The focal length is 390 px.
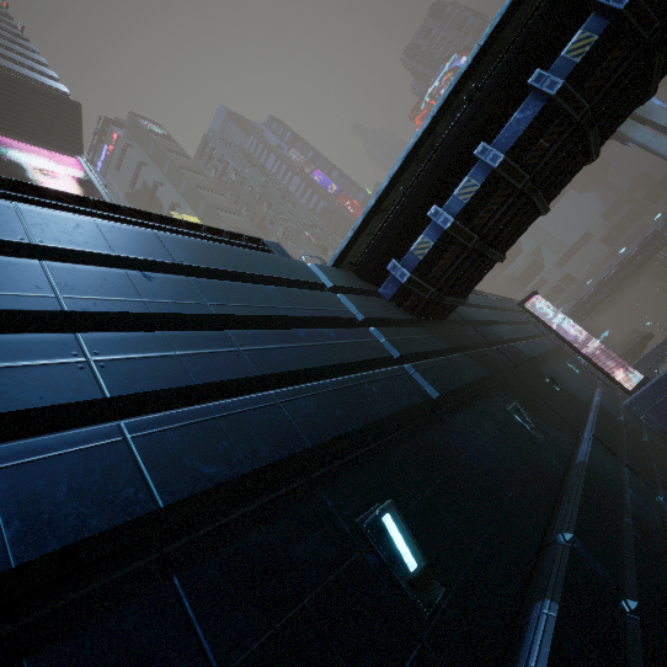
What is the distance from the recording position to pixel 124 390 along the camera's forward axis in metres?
2.95

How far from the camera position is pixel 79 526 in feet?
6.93

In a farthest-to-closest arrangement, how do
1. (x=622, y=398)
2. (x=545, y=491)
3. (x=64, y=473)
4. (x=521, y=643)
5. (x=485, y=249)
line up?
(x=622, y=398), (x=485, y=249), (x=545, y=491), (x=521, y=643), (x=64, y=473)

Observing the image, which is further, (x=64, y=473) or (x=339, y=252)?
(x=339, y=252)

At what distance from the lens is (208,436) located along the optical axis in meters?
3.08

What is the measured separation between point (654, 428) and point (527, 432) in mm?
12200

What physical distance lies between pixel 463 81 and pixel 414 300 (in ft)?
13.6

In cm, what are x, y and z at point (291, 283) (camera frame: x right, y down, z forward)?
(-72, -84, 654)

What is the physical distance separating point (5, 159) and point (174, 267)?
63.6 m

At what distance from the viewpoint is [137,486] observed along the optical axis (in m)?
2.46

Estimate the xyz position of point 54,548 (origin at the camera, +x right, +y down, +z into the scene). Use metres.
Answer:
(-1.42, 1.09, 1.98)

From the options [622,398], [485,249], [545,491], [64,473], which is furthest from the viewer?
[622,398]

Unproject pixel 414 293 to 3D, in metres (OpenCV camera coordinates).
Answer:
(1.73, -0.87, 8.53)

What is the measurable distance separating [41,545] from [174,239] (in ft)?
13.4

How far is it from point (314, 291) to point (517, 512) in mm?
4437

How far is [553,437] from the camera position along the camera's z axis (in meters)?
8.84

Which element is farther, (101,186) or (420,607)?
(101,186)

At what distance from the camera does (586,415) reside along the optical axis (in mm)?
13351

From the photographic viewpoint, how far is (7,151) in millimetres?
48936

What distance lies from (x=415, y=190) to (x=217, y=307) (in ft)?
17.0

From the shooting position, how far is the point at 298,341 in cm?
507

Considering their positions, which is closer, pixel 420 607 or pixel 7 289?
pixel 7 289

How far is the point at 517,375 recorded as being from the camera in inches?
444
